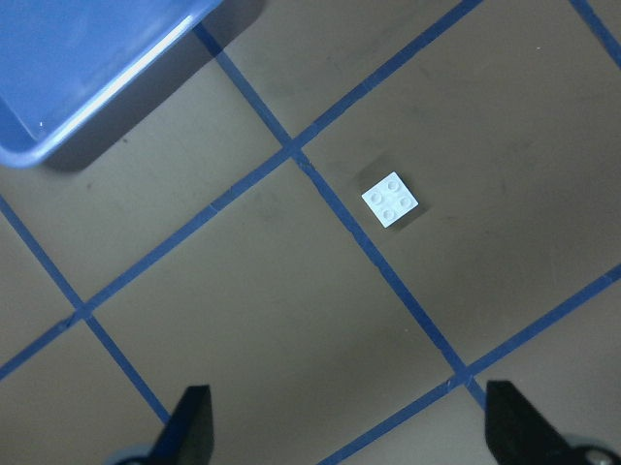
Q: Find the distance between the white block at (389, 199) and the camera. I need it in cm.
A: 34.7
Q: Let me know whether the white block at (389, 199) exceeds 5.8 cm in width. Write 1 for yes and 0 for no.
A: 0
